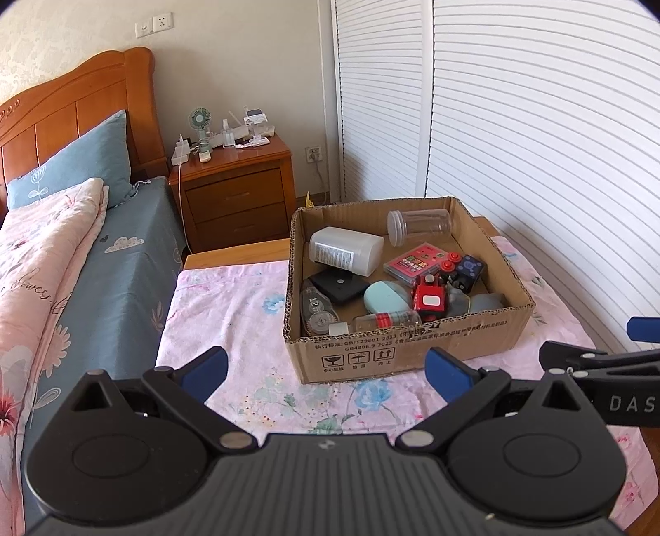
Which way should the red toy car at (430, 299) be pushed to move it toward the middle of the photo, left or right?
left

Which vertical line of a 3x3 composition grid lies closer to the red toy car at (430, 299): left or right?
right

